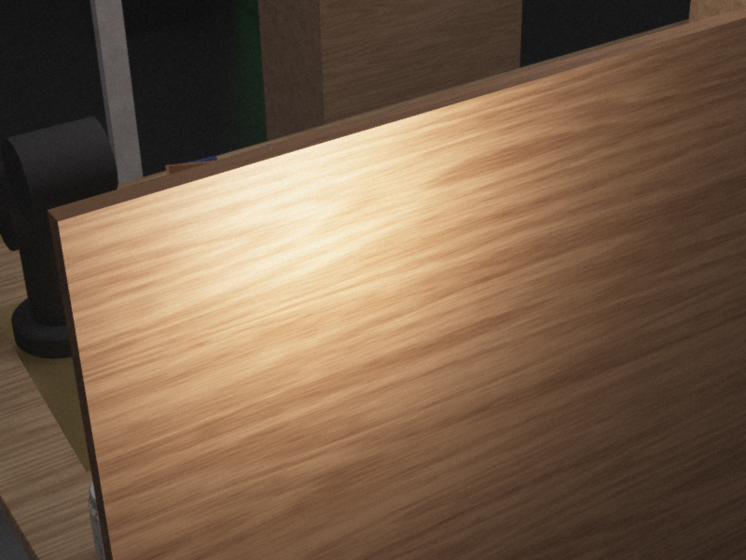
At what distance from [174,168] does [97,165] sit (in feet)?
1.662

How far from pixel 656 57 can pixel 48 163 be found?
0.715 m

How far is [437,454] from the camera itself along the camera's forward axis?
1.302 metres

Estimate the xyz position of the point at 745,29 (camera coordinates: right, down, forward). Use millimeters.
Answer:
(338, -227, 1265)

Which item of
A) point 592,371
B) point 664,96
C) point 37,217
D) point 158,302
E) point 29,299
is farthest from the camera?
point 29,299

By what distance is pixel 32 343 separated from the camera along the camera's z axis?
5.929ft

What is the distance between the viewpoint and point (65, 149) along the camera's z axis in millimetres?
1589

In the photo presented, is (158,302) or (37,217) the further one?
(37,217)

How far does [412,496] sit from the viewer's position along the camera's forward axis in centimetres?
131.0

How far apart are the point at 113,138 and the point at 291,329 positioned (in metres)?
2.146

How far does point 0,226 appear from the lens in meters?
1.761

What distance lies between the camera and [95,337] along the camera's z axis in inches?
40.66

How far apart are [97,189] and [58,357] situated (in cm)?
29.6

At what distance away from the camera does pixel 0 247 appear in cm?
205.9

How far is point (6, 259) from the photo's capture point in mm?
2030

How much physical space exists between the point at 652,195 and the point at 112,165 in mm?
645

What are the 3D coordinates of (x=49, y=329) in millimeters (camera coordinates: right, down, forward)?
(-420, 64, 1813)

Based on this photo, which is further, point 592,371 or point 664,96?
point 592,371

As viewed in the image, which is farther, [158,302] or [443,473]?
[443,473]

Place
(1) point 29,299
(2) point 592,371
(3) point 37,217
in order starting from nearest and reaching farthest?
(2) point 592,371, (3) point 37,217, (1) point 29,299

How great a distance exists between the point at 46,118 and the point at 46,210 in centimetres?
267.2

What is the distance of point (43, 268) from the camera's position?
1770mm

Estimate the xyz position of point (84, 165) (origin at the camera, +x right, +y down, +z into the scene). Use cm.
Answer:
(-33.0, -13.1, 159.6)
